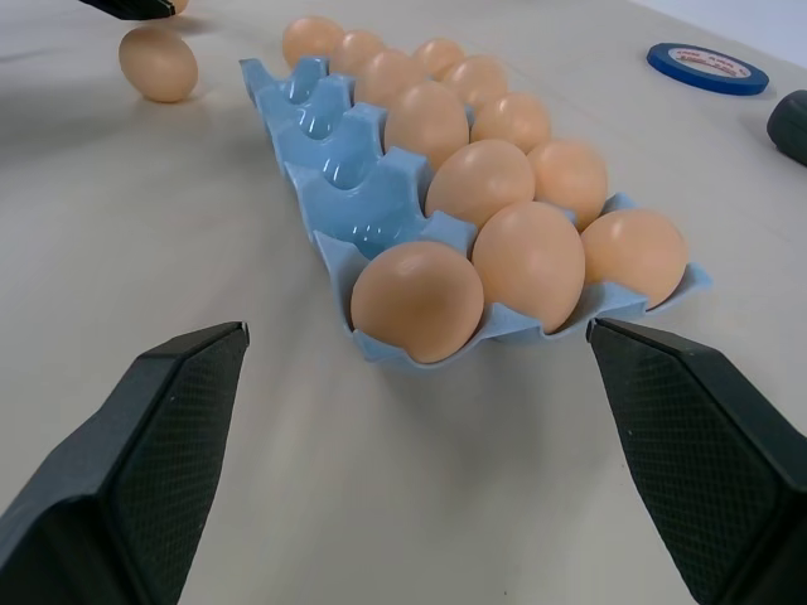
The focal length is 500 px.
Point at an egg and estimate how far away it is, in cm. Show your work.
Location: (419, 301)
Edges: (365, 268), (475, 326)
Span in pixels = √((475 − 365)² + (326 − 268)²) = 124 px
Actual span ≈ 3.9 cm
Depth = focal length × actual span / span in pixels = 500 × 3.9 / 124 = 15.7 cm
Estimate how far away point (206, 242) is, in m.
0.215
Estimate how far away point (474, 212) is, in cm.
18.7
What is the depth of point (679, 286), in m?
0.187
